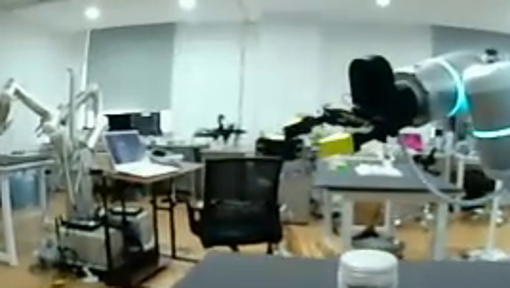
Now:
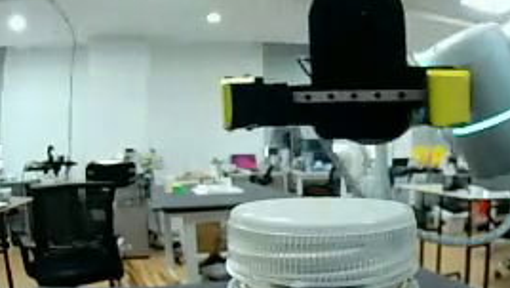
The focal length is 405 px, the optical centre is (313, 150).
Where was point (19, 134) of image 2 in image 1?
[190, 100]
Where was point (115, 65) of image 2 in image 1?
[286, 42]
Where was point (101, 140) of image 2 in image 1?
[273, 107]
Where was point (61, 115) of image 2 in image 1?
[233, 84]
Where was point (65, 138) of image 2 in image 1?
[236, 105]
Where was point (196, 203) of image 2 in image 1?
[356, 183]
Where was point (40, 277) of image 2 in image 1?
[204, 235]
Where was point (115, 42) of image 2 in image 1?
[286, 20]
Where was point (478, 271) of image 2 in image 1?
out of view
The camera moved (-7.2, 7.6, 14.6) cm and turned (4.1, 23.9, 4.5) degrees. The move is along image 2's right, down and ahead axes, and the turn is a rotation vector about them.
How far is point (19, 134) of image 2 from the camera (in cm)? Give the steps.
Match in image 1: (190, 100)
Lens distortion: too large to triangulate
Depth ≈ 313.1 cm
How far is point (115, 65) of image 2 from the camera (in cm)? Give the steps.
Match in image 1: (286, 42)
Lens distortion: too large to triangulate
Depth ≈ 354.6 cm
